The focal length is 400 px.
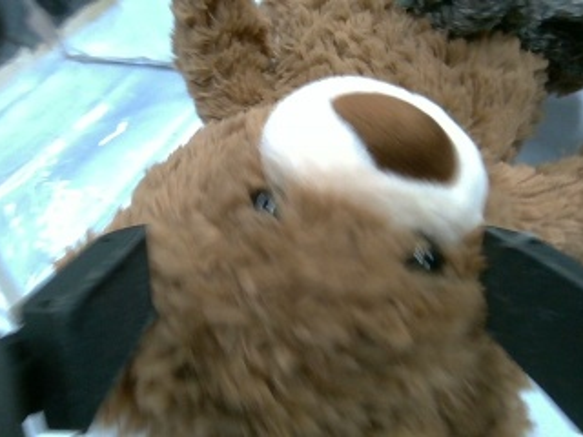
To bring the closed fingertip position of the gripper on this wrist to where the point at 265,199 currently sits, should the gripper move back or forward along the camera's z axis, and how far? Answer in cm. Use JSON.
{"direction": "back", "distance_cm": 2.4}

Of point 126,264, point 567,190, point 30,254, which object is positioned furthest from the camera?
point 30,254

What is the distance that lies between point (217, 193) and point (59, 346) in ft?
0.153

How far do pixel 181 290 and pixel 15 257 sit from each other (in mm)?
215

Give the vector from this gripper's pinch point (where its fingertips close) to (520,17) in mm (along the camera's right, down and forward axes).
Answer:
(90, -91, 53)

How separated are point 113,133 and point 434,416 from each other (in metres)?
0.301

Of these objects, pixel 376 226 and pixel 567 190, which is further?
pixel 567 190

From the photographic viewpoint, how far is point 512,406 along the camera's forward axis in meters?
0.094

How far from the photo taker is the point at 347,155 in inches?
3.48

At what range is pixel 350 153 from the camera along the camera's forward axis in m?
0.088

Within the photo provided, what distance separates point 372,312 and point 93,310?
0.052m

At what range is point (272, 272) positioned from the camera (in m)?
0.084

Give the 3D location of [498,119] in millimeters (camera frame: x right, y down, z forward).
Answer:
(87, -42, 169)

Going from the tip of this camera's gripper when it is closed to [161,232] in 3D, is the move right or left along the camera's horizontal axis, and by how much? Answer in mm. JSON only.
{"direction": "left", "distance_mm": 35}

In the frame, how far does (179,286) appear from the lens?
8.4cm

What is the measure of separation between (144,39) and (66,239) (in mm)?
245

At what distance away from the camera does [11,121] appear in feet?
1.111

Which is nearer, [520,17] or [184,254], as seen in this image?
[184,254]

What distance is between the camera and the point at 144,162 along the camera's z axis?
0.281 meters

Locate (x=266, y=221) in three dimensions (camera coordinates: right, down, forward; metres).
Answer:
(-0.006, 0.001, 0.088)

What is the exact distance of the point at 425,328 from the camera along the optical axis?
8.4cm

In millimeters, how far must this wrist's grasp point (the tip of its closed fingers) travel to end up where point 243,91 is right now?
97

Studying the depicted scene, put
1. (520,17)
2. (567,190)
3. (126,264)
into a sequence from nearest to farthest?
(126,264), (567,190), (520,17)

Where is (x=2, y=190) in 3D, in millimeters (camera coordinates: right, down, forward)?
(-212, -21, 281)

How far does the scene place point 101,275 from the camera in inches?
2.59

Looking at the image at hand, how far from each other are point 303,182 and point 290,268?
1.9 centimetres

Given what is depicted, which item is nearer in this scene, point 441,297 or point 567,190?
point 441,297
